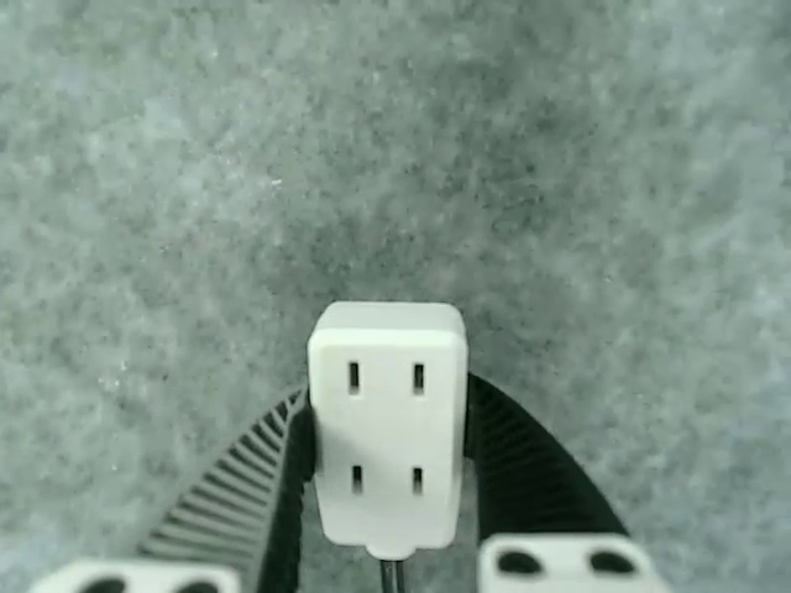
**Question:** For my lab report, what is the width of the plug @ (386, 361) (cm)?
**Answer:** 2.7

